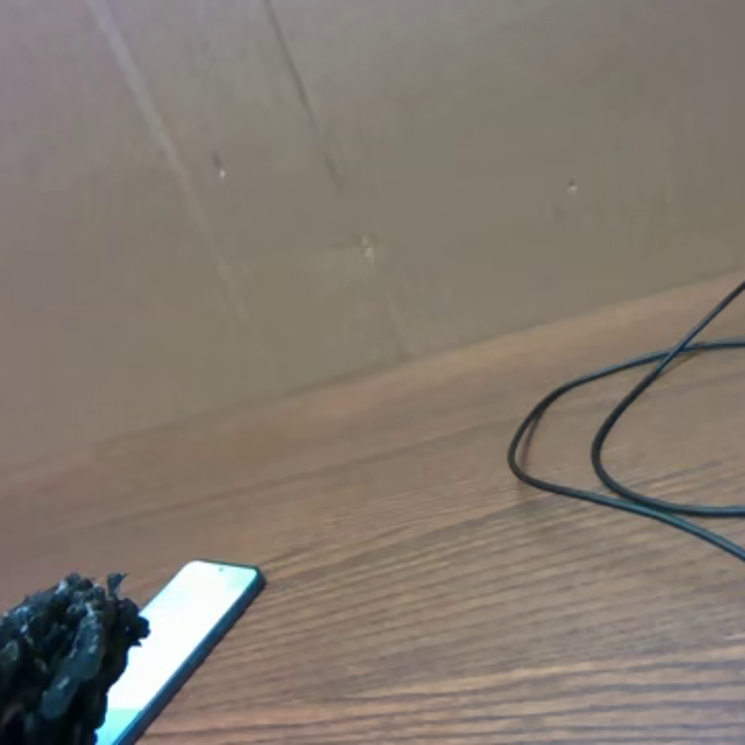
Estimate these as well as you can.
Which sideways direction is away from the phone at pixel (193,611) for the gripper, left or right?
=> Right.
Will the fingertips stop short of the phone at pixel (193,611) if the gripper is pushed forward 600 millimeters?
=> No.
